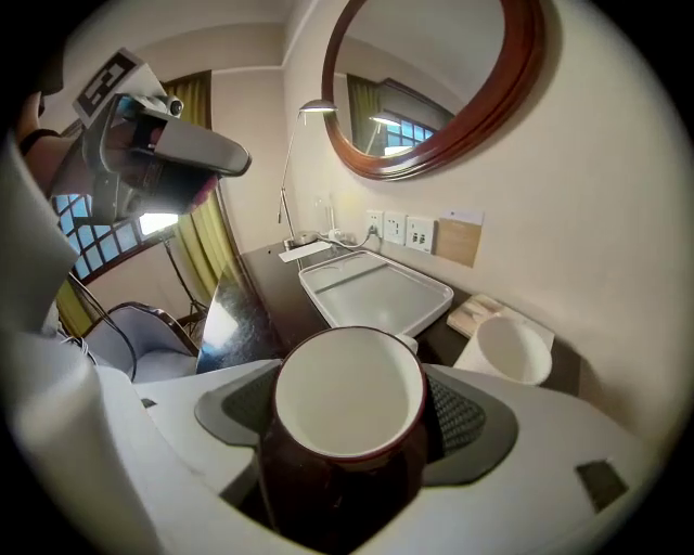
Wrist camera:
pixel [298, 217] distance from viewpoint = 53.5 inches
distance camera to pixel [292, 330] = 11.3 inches
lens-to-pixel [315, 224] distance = 42.3 inches
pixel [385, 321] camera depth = 10.8 inches
